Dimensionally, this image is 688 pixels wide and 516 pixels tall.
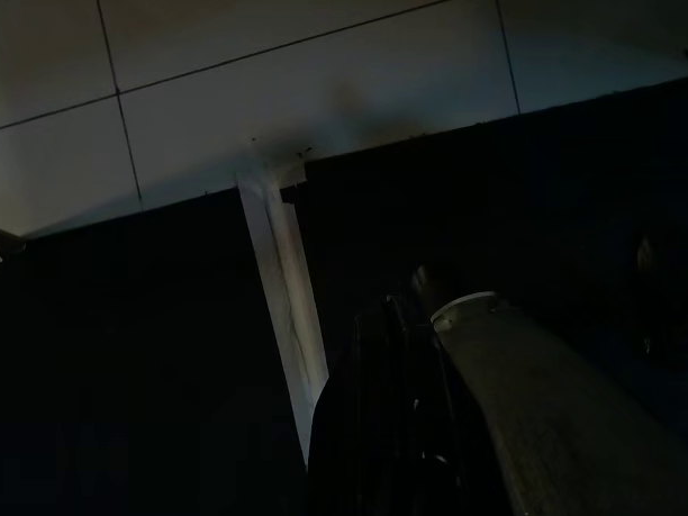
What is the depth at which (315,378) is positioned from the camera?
63.6 cm

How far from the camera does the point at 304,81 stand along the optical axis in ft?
2.02

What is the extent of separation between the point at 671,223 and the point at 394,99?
1.270 feet

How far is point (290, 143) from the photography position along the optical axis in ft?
2.02

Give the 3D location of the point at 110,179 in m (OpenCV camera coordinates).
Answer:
(-0.331, -0.112, 0.648)

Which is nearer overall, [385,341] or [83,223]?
[385,341]

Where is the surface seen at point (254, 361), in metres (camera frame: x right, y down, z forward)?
(-0.126, 0.146, 0.643)

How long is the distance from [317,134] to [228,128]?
124 millimetres

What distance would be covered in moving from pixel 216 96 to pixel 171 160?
109 millimetres

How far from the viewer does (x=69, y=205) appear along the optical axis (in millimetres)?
653

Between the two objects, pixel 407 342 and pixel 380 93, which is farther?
pixel 380 93

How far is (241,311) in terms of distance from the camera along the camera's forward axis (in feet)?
2.11

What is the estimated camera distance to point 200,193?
2.095 ft

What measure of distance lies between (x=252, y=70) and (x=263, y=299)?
315mm

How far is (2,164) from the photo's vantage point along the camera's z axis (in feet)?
2.14

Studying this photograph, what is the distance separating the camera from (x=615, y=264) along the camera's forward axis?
22.67 inches

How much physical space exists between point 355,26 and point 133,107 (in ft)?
1.09

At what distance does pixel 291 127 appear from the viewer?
617 mm

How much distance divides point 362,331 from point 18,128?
762 mm

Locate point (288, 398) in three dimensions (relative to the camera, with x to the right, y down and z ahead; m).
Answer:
(-0.078, 0.197, 0.640)
